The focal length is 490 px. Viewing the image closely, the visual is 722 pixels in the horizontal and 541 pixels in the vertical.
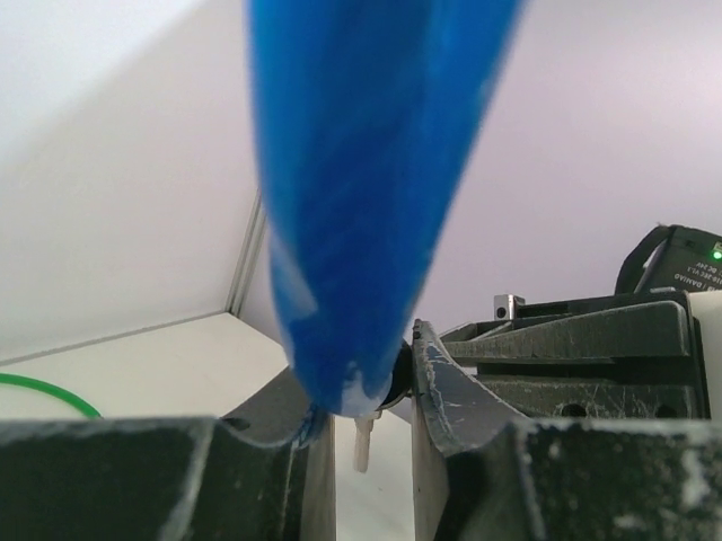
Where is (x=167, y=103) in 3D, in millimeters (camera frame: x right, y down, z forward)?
(-319, -277, 815)

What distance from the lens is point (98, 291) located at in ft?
2.784

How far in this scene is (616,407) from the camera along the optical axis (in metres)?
0.179

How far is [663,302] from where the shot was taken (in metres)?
0.180

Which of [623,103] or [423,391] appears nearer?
[423,391]

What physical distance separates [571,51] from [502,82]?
0.121 m

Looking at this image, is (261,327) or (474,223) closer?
(474,223)

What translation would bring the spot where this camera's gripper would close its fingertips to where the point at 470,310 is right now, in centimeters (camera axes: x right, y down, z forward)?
(20.5, 5.8, 76.8)

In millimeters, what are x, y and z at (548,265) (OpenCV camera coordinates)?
(334, -9, 846)

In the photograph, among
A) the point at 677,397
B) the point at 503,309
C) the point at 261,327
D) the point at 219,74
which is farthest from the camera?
the point at 261,327

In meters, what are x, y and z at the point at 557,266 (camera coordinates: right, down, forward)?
(0.348, -0.007, 0.839)

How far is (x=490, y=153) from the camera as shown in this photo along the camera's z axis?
875 mm

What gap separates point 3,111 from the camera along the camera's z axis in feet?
2.054

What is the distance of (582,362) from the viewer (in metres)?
0.186

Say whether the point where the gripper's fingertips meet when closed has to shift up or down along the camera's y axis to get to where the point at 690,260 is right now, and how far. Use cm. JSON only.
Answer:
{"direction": "up", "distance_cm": 2.3}

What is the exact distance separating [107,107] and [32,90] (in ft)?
0.338

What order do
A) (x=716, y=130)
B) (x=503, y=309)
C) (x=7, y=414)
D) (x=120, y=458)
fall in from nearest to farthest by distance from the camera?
(x=120, y=458)
(x=503, y=309)
(x=7, y=414)
(x=716, y=130)

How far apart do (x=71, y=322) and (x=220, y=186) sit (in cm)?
36.6

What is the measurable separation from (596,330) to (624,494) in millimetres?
174

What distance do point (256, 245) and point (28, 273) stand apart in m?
0.472

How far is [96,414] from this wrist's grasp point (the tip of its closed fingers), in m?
0.687

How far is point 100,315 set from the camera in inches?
34.41

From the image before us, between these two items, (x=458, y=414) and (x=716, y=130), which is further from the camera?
(x=716, y=130)

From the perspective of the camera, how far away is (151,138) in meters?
0.814

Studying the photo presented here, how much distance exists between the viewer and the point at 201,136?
2.961ft

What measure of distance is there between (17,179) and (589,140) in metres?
0.863

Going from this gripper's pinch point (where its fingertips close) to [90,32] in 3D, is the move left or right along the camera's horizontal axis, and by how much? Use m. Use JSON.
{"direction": "left", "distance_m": 0.372}
